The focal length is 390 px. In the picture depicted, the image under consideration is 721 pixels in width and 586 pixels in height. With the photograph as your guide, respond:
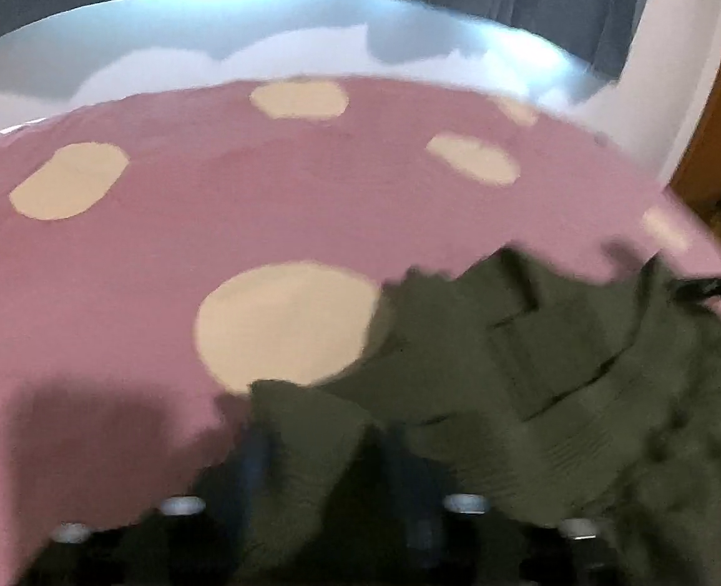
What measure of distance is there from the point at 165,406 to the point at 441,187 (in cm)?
31.1

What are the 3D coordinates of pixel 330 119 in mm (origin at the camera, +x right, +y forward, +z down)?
(-31, 422, -205)

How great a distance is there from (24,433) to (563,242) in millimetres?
462

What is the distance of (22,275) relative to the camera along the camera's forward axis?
7.63 inches

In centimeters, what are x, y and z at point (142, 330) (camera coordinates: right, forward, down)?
(-11.9, 18.8, 1.8)

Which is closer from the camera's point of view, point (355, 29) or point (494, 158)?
point (494, 158)

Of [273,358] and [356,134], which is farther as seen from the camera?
[356,134]

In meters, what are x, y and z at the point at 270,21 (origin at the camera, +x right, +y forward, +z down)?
(-0.143, 0.558, -0.493)

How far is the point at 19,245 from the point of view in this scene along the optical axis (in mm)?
210

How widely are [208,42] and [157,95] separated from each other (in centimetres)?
21.0

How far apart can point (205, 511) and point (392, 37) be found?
33.41 inches

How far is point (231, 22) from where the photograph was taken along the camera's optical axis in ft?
1.736

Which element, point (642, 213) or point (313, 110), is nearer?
point (313, 110)

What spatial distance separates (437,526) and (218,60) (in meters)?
0.731

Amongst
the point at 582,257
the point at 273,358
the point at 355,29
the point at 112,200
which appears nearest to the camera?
the point at 273,358

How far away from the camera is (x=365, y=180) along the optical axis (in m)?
0.344

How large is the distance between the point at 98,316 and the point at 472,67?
945mm

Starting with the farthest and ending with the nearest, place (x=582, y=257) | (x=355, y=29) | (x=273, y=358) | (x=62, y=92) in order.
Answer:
(x=355, y=29), (x=62, y=92), (x=582, y=257), (x=273, y=358)

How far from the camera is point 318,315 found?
22.3 cm

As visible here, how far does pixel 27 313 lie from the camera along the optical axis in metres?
0.175

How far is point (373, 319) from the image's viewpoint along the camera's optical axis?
0.229 meters

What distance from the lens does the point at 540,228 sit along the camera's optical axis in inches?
14.53

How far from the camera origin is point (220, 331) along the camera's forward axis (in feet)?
0.656
